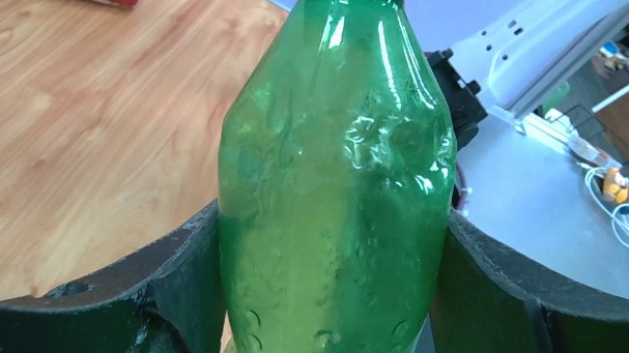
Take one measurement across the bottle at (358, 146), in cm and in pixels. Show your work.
Physical size ≈ 5.6 cm
Endpoints: (220, 145), (456, 148)
Size in pixels = √((456 - 220)² + (148 - 145)²) = 236 px
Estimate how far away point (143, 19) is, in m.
0.510
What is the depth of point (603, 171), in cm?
82.0
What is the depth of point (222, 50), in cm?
54.1
